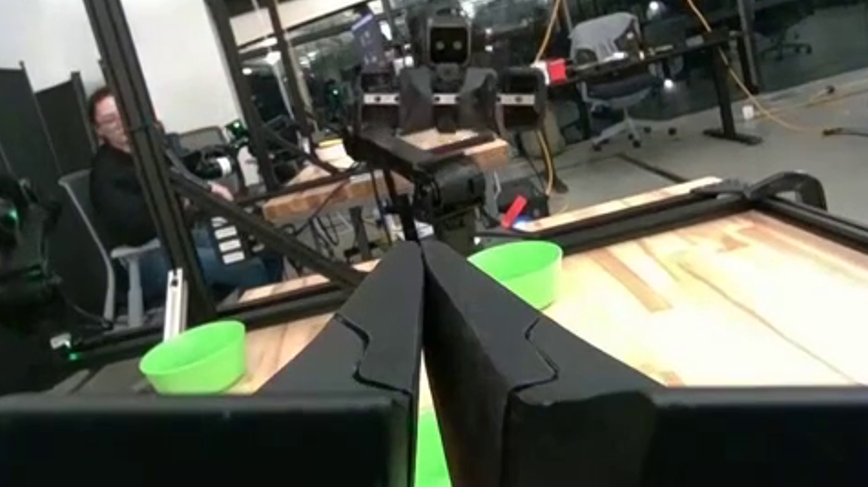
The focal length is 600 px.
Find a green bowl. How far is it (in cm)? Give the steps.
Location: (196, 365)
Endpoints: (144, 357), (245, 357)
Span in the image = 245 - 144 = 101 px
True span ≈ 10.8 cm
Depth = focal length · true span / span in the image = 600 · 10.8 / 101 = 64.2 cm
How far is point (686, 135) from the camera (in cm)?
407.5
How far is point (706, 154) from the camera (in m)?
3.586
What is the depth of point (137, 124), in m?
0.745
